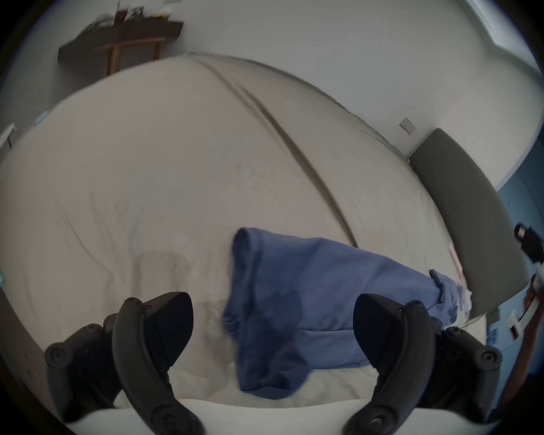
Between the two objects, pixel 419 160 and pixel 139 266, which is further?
pixel 419 160

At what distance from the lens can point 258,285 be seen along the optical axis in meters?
0.151

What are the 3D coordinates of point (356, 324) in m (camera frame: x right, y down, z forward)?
(0.051, 0.065, 0.082)

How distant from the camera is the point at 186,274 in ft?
0.438

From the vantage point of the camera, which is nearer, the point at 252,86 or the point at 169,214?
the point at 169,214

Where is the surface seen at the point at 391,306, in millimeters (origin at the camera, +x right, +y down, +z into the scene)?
(58, 43, 62)

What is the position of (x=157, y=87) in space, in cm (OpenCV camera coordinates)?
(-29.7, -33.6, 29.0)

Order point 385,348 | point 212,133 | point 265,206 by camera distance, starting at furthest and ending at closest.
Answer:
point 212,133 → point 265,206 → point 385,348

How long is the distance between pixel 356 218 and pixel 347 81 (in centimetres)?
126.4

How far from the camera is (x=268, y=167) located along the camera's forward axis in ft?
0.836

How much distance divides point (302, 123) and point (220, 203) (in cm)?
37.5

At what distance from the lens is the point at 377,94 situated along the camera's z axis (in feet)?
3.067

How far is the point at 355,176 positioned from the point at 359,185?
31mm

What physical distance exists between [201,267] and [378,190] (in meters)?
0.456

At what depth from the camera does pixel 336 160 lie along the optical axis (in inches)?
14.88

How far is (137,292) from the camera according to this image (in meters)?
0.106

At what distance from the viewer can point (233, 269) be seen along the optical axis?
155mm

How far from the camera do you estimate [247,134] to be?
0.946 feet

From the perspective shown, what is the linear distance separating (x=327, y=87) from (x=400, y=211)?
1118 mm

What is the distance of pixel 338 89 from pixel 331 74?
0.136m

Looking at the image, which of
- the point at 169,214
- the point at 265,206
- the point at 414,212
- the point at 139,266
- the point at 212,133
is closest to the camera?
the point at 139,266

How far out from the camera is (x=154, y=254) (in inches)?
5.10

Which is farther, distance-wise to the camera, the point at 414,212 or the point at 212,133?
the point at 414,212
